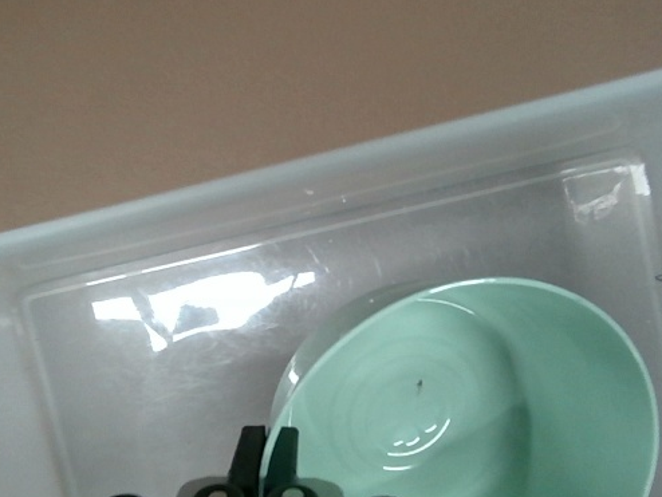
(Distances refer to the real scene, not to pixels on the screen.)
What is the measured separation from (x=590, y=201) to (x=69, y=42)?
0.250m

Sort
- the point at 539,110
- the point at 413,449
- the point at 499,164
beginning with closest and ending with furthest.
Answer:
the point at 539,110 → the point at 413,449 → the point at 499,164

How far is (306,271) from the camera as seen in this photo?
0.239m

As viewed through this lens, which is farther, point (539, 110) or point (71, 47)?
point (71, 47)

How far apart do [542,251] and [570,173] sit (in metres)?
0.036

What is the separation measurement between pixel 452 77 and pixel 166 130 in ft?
0.435

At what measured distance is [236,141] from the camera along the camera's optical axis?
0.241 meters

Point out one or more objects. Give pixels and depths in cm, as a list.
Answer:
- mint-green bowl (497, 423): 19.3 cm

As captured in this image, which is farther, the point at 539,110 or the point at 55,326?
the point at 55,326

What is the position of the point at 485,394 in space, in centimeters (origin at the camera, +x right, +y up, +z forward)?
(5.8, -5.5, 19.5)

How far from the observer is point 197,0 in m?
0.242

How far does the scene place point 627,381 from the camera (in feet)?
0.519

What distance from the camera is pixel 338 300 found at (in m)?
0.239

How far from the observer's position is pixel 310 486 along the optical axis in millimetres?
127

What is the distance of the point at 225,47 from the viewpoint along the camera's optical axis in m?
0.242

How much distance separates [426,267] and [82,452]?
186 mm

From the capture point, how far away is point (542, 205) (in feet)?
0.784

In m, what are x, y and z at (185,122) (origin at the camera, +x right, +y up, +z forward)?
(-0.068, 0.058, 0.241)
